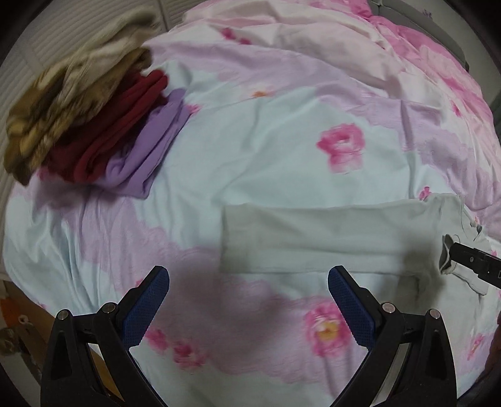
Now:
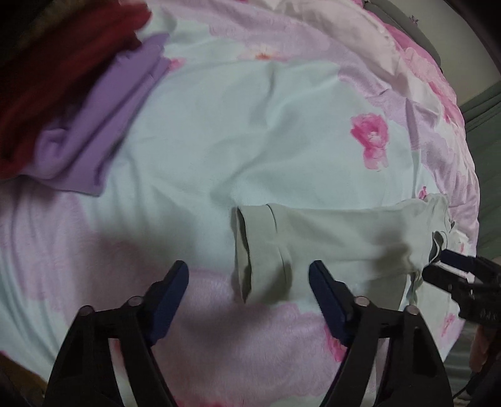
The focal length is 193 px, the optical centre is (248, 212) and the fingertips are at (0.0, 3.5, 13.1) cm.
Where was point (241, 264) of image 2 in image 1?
[223, 243]
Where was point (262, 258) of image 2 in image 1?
[236, 240]
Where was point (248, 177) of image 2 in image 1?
[233, 186]
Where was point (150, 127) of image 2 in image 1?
[177, 157]
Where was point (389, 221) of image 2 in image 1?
[364, 219]
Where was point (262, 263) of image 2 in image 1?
[236, 243]
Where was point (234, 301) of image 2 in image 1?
[219, 269]
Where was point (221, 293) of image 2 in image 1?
[212, 263]
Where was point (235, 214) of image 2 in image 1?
[223, 211]
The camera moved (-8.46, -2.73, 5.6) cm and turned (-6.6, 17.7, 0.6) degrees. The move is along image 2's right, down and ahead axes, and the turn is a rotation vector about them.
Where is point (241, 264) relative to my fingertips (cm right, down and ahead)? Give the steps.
Same point in image 1: (223, 243)
Lens distortion: small
Without the rotation = (223, 243) rotated by (6.6, -17.7, -0.6) degrees = (159, 223)
Shift in x = 159 − 241 = -82 px
Pixels from centre = 159 − 248 = -89 px
Depth = (focal length × move right − pixels from centre × move ahead) / shift = (193 × (-8.46) − (-89) × 5.6) / (-82) = (-1632.78 − (-498.4)) / (-82) = -1134.38 / (-82) = 13.8 cm
Right of the camera = (x − centre x) × depth / focal length = (241 − 248) × 13.8 / 193 = -0.5 cm
Down from the camera = (y − centre y) × depth / focal length = (264 − 212) × 13.8 / 193 = 3.7 cm
Offset = (right, down, depth) − fingertips = (-0.5, 3.7, 13.8) − (0.0, 3.5, 13.1) = (-0.5, 0.2, 0.7) cm
Between the fingers? maybe
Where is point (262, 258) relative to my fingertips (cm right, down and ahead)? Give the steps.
Same point in image 1: (236, 240)
Lens distortion: small
Without the rotation = (236, 240) rotated by (6.6, -17.7, -0.6) degrees = (174, 219)
Shift in x = 174 − 262 = -88 px
Pixels from centre = 174 − 248 = -74 px
Depth = (focal length × move right − pixels from centre × move ahead) / shift = (193 × (-8.46) − (-74) × 5.6) / (-88) = (-1632.78 − (-414.4)) / (-88) = -1218.38 / (-88) = 13.8 cm
Right of the camera = (x − centre x) × depth / focal length = (262 − 248) × 13.8 / 193 = 1.0 cm
Down from the camera = (y − centre y) × depth / focal length = (258 − 212) × 13.8 / 193 = 3.3 cm
Offset = (right, down, depth) − fingertips = (1.0, 3.3, 13.8) − (0.0, 3.5, 13.1) = (1.0, -0.2, 0.7) cm
Between the fingers? maybe
